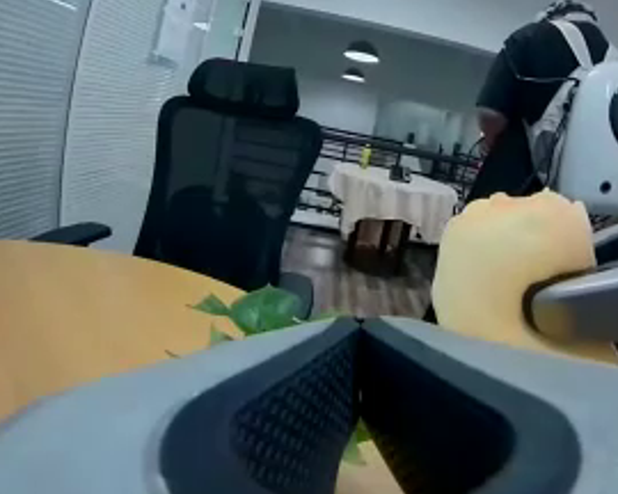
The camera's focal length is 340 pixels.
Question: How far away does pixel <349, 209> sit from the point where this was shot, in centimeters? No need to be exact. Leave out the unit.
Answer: 249

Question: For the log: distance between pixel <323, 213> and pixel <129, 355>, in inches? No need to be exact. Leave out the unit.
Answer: 126

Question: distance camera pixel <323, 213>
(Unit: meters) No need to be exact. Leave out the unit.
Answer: 3.63

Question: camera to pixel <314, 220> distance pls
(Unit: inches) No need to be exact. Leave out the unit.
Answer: 141

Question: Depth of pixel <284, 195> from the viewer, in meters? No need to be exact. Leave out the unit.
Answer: 1.01

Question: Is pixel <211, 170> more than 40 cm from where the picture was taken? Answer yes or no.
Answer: Yes.

